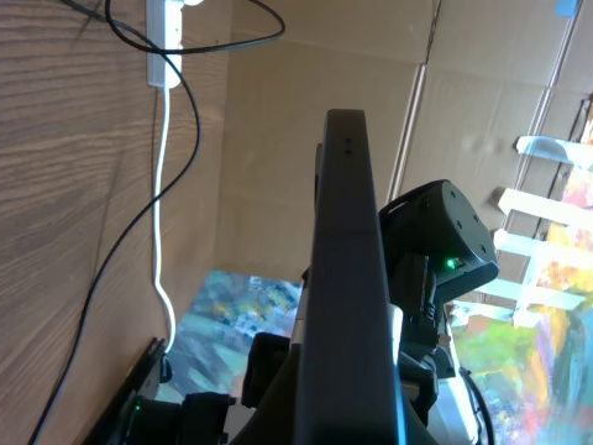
I'm wondering how far the surface at column 166, row 373 is from the surface at column 69, row 184. Measure in centimeters. A rough figure will do. Return JSON. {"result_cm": 42}
Depth estimate for the surface at column 124, row 20, please. Measure in centimeters. A rough figure will do. Return JSON. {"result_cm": 44}
Determine the distance from the surface at column 30, row 262 to the surface at column 226, row 265. Measure in centimeters. A rough figure will do. Return JSON. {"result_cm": 76}
What distance is the surface at column 69, row 184 from the camera at, in centimeters? A rough figure will do. Return JSON. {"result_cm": 39}
